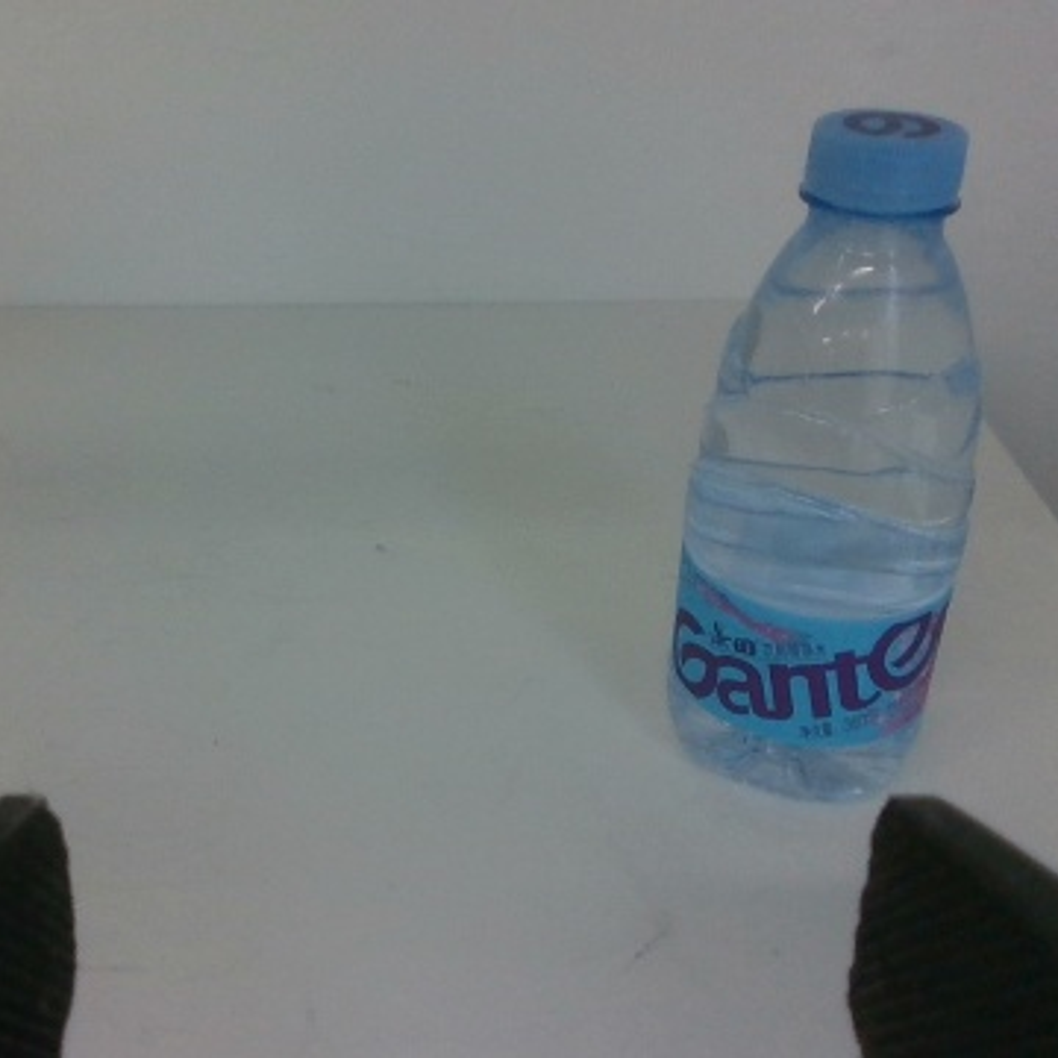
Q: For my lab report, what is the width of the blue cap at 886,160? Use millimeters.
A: 30 millimeters
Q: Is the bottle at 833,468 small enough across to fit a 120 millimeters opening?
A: Yep
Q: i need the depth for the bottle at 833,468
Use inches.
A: 11.5 inches
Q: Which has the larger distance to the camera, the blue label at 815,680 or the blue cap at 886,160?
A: The blue label
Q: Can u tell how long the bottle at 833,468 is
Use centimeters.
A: 16.7 centimeters
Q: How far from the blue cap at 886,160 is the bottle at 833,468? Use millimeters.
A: 67 millimeters
